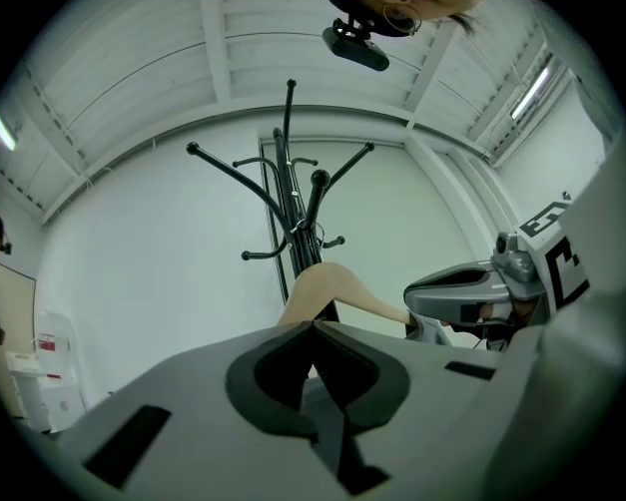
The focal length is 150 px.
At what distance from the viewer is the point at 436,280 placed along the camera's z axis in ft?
0.473

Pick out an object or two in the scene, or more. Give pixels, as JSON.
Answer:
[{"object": "hanger", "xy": [325, 289]}]

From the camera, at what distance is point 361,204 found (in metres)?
0.974

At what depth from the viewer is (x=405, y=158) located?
135.1cm

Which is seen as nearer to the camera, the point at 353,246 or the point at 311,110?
the point at 353,246

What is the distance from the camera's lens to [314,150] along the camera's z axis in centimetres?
115.2

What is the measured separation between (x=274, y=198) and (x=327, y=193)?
356mm

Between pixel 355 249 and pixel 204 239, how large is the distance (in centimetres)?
79.6

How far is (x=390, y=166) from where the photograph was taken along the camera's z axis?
1228 mm

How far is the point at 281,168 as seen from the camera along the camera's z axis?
0.312 meters

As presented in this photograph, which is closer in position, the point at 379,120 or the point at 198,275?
the point at 198,275

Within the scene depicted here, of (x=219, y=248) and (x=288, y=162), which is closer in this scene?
(x=288, y=162)

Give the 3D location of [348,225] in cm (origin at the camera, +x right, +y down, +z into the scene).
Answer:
(21.8, -15.4, 89.1)

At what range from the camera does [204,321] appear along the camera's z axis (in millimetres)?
515

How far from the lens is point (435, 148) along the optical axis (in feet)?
5.071

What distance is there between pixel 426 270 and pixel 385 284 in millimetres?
350

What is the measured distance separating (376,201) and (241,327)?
1.110 metres

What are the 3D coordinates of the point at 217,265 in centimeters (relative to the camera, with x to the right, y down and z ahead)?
(-42.6, 7.0, 60.1)
